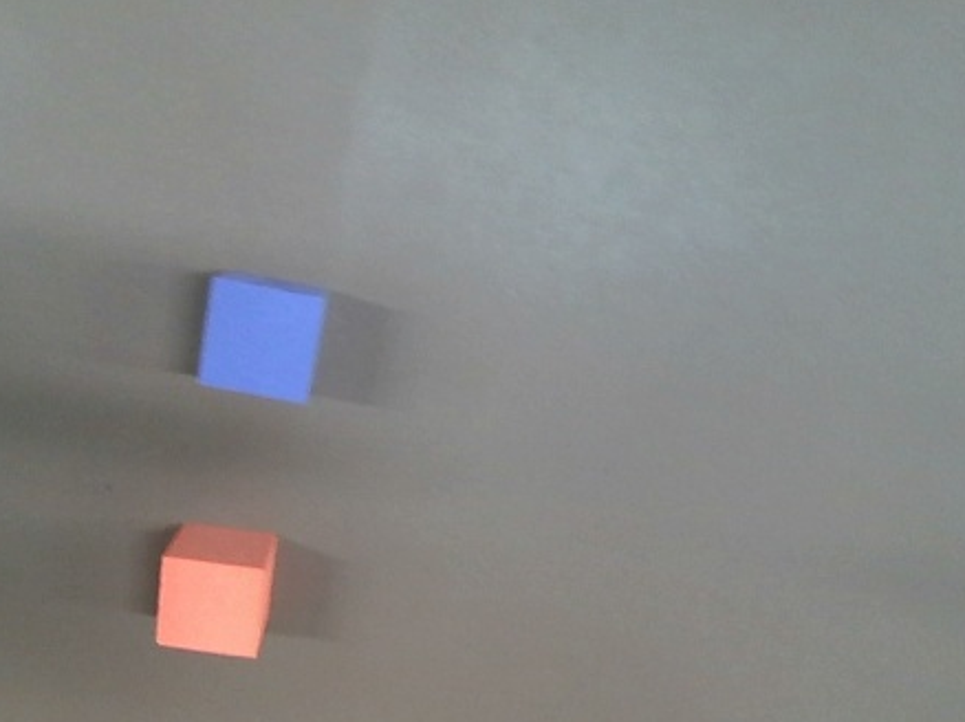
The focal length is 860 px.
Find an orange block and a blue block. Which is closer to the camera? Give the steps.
Orange block: at (217, 569), depth ~ 51.3 cm
Blue block: at (261, 337), depth ~ 46.4 cm
Compare the depths: 46.4 < 51.3
Closer: blue block
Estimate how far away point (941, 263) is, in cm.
50.9
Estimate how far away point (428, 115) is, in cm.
48.6
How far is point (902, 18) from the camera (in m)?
0.468
